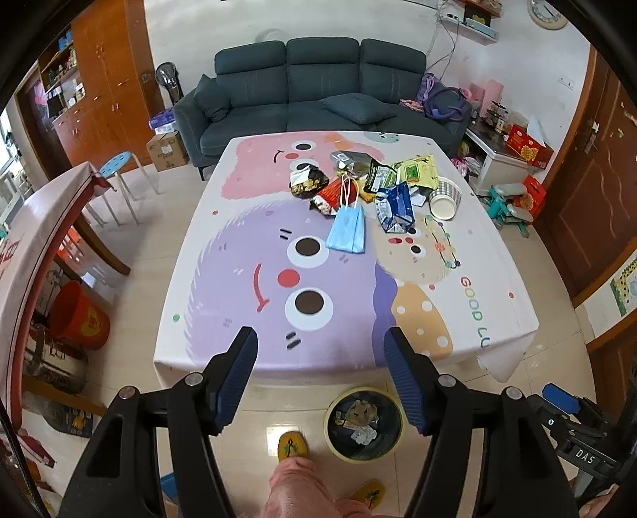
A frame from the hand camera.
<question>Where in the image can you see any table? Write absent for anything that's not in the picture.</question>
<answer>x=223, y=302</answer>
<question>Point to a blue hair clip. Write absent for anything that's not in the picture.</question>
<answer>absent</answer>
<question>Find the dark sofa and give the pixel. Write absent for anything that's not in the picture.</question>
<answer>x=318, y=92</answer>
<question>distance from camera to the round bin @ x=364, y=424? No need to be exact. Say it as you would aloud. Write absent for anything that's not in the picture.</question>
<answer>seventy-three centimetres</answer>
<question>What's the distance from my viewpoint to point x=232, y=104? No need to be exact. Say it as you would aloud.</question>
<answer>one hundred fifty-four centimetres</answer>
